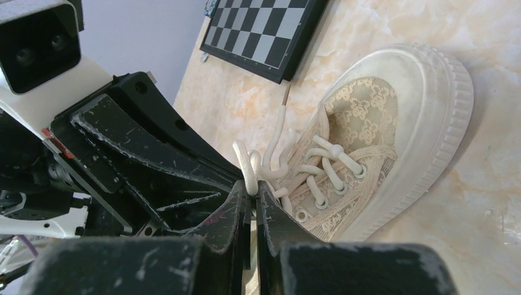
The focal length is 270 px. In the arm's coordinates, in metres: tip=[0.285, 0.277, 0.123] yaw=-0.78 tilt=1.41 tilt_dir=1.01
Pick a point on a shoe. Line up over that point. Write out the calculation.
Shoe: at (372, 153)
Spot straight below the gripper: (313, 199)
Error right in the picture ≈ 0.042 m
Error up in the picture ≈ 0.022 m
Picture right, in the arm's axes = (cos(yaw), sin(yaw)) = (cos(-0.78), sin(-0.78)) = (0.711, -0.703)
Picture up, in the arm's axes = (-sin(yaw), cos(yaw)) = (0.703, 0.711)
Move = error right * picture right + error up * picture up = 0.042 * (0.711, -0.703) + 0.022 * (0.703, 0.711) = (0.045, -0.014) m
Goal = tip + move = (0.285, 0.277) + (0.045, -0.014) = (0.330, 0.263) m
Length of the move = sqrt(0.045^2 + (-0.014)^2) = 0.047 m
Lined up to begin with (within 0.02 m)? 0.047 >= 0.02, so no
